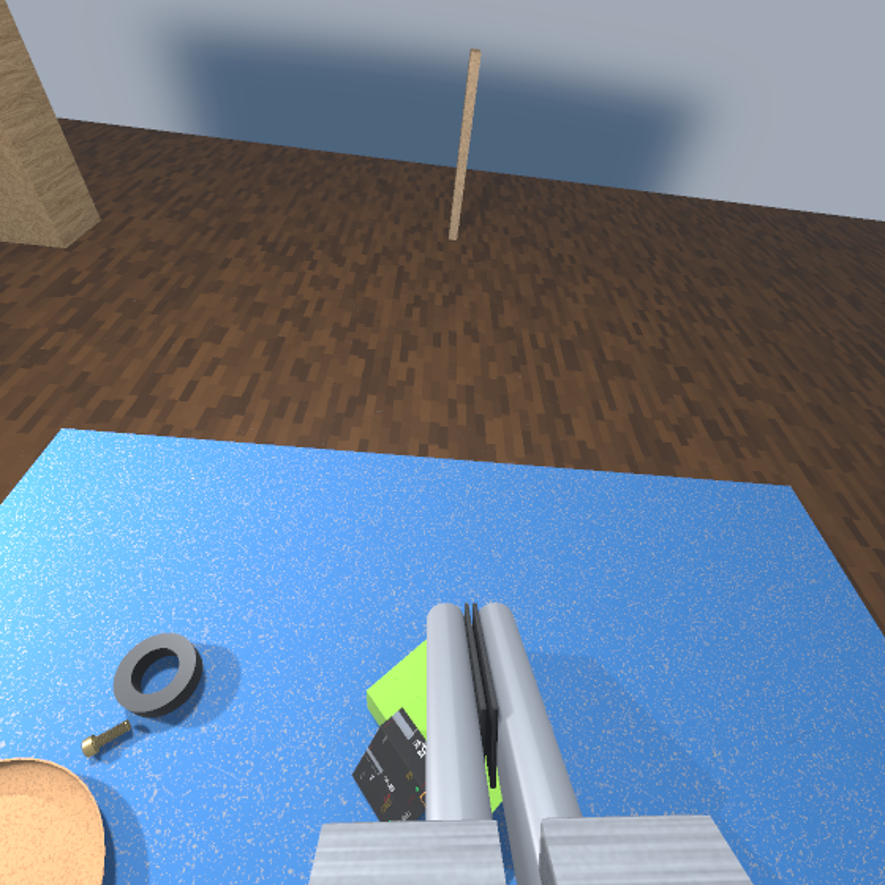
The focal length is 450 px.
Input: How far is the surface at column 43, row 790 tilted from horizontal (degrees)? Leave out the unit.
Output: 23
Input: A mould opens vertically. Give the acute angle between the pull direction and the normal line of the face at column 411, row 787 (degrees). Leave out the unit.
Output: 72
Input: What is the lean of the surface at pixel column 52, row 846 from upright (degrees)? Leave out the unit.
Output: 90
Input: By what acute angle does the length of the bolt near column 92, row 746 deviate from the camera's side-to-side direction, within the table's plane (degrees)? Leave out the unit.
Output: 35
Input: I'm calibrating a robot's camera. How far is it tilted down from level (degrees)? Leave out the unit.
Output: 48
